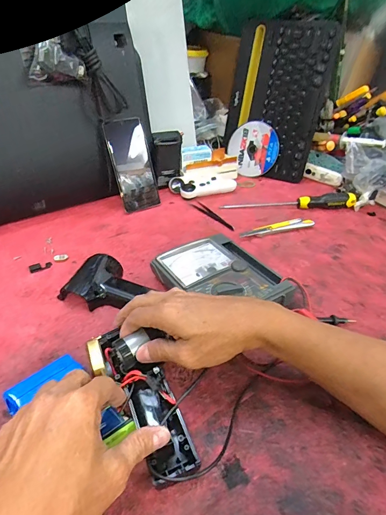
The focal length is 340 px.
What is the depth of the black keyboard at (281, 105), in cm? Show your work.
Opposite edges: (299, 19), (270, 178)
Real size parallel to the image plane: about 33.5 cm
Apparent size = sqrt((299 - 270)^2 + (178 - 19)^2) = 162 px
Depth = focal length * real size / apparent size = 340 * 33.5 / 162 = 70.3 cm
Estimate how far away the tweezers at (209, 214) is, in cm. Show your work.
Opposite edges: (190, 203), (234, 230)
Real size parallel to the image plane: about 9.2 cm
Apparent size = sqrt((234 - 190)^2 + (230 - 203)^2) = 52 px
Depth = focal length * real size / apparent size = 340 * 9.2 / 52 = 60.2 cm
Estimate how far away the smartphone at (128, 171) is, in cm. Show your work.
Opposite edges: (119, 119), (144, 210)
Real size parallel to the image plane: about 17.0 cm
Apparent size = sqrt((144 - 119)^2 + (210 - 119)^2) = 94 px
Depth = focal length * real size / apparent size = 340 * 17.0 / 94 = 61.5 cm
